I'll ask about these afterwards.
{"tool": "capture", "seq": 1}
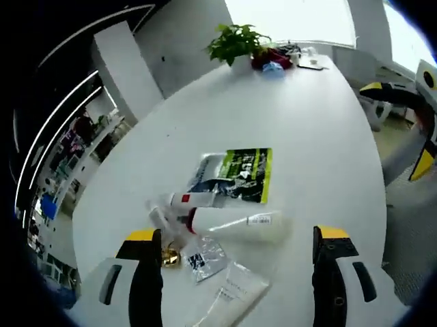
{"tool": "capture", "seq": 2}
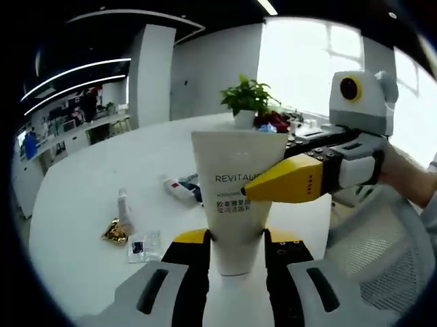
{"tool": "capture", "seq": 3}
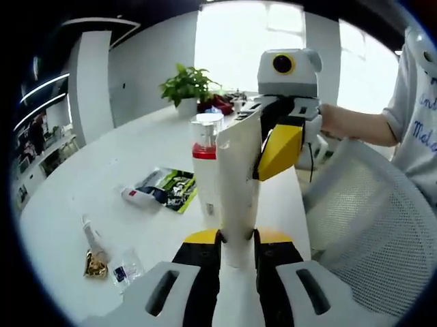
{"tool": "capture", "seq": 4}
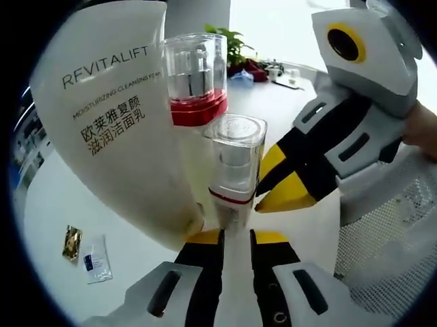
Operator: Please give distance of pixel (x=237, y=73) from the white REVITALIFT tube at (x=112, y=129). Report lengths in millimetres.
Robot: Around 707 millimetres.
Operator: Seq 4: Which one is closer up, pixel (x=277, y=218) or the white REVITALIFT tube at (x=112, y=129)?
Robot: The white REVITALIFT tube at (x=112, y=129).
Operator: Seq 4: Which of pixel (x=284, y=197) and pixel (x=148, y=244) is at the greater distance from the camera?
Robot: Pixel (x=148, y=244).
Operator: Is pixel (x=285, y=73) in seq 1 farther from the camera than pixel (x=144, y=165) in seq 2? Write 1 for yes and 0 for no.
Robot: 1
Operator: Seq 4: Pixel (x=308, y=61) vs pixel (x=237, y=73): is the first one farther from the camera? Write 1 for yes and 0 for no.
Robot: 1
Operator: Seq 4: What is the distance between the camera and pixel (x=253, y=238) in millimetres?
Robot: Around 89 millimetres.
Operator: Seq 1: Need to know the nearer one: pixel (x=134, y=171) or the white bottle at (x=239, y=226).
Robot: The white bottle at (x=239, y=226).
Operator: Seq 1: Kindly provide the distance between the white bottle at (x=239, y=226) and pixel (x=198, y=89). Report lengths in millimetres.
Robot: Around 874 millimetres.
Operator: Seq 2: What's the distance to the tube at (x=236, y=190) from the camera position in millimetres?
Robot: Around 91 millimetres.
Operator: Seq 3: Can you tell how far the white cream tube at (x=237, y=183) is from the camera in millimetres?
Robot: Around 86 millimetres.
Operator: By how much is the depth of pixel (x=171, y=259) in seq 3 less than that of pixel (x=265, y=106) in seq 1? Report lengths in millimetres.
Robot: 238 millimetres.
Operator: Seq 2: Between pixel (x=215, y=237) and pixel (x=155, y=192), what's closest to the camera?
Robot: Pixel (x=215, y=237).
